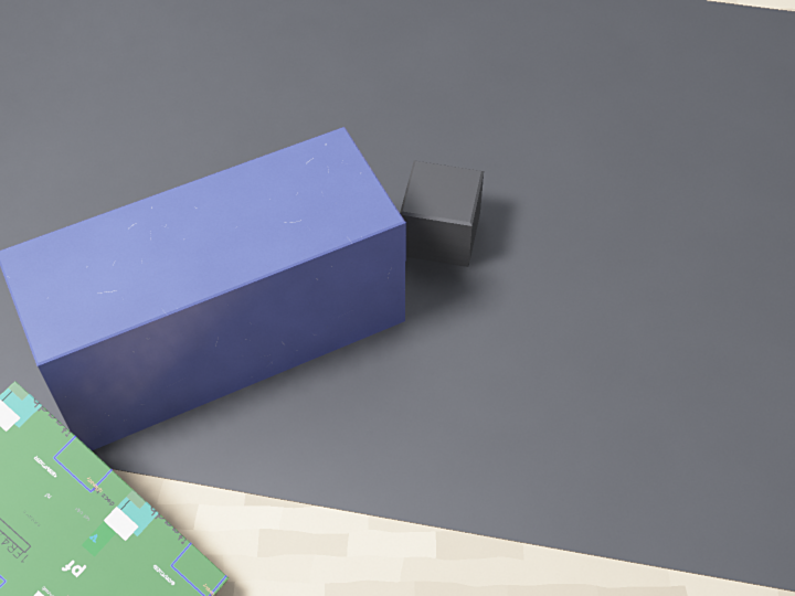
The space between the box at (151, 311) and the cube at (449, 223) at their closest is 16 mm.
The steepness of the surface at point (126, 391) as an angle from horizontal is 90 deg.
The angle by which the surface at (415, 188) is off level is 1 deg.
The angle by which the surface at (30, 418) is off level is 29 deg.
